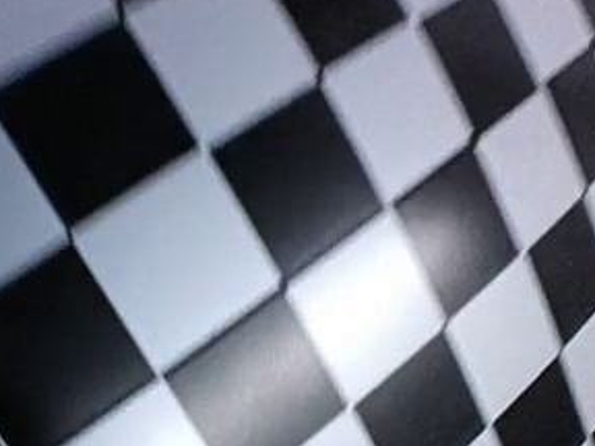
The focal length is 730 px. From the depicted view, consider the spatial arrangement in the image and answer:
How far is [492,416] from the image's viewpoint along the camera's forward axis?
0.180m

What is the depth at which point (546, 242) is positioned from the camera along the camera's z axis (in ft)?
0.622

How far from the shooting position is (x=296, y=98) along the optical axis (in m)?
0.153

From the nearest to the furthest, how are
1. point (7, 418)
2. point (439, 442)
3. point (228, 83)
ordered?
point (7, 418) < point (228, 83) < point (439, 442)

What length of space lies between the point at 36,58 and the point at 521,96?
12.2cm

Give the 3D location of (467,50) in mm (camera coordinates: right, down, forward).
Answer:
(43, -43, 178)

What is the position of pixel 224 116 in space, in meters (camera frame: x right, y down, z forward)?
(-0.014, -0.021, 0.145)

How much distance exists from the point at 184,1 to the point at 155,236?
0.048 meters

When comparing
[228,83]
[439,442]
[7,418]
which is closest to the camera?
[7,418]

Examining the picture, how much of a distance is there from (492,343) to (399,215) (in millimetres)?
43

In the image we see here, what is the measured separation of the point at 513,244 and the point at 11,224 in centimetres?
12.2

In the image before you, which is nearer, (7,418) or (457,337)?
(7,418)

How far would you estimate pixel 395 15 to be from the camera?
0.167 metres

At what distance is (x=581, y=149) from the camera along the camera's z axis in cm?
19.8

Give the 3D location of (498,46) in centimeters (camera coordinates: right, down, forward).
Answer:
(5.3, -4.6, 18.3)

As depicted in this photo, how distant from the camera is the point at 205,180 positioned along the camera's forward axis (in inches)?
5.62

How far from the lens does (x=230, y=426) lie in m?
0.144

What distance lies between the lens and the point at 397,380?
165mm

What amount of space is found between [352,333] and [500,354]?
0.047 metres

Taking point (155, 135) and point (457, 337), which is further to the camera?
point (457, 337)

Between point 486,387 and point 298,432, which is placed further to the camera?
point 486,387

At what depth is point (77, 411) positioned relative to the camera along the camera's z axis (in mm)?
129
